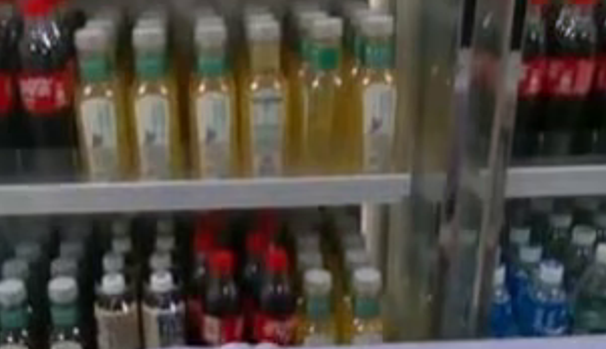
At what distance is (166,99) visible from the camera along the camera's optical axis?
0.839 metres

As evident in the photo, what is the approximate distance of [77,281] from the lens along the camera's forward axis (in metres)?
0.918

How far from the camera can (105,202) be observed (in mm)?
838

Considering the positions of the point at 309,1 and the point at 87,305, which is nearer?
the point at 87,305

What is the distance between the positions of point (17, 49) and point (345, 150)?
442 millimetres

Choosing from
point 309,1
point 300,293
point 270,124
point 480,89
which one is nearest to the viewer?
point 480,89

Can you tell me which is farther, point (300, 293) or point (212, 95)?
point (300, 293)

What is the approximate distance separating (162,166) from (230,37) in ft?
0.635

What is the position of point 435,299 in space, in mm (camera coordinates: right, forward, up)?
(166, 861, -160)

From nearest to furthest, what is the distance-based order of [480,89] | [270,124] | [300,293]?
[480,89], [270,124], [300,293]

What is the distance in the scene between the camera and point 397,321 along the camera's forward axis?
3.223 feet

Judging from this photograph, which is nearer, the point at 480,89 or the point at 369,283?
the point at 480,89

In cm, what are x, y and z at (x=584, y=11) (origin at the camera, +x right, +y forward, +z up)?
(35.5, 91.2, 20.5)

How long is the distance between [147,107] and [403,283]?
1.442ft

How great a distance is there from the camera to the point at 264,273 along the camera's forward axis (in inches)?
36.42

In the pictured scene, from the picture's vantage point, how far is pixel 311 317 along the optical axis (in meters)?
0.943

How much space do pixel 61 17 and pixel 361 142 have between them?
424 millimetres

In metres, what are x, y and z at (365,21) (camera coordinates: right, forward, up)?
(0.076, 0.876, 0.192)

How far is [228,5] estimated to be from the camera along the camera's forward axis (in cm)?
105.3

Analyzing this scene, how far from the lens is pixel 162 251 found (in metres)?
0.987

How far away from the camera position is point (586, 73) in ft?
3.027

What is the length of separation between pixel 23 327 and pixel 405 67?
630 millimetres

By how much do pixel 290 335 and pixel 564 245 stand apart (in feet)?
1.461
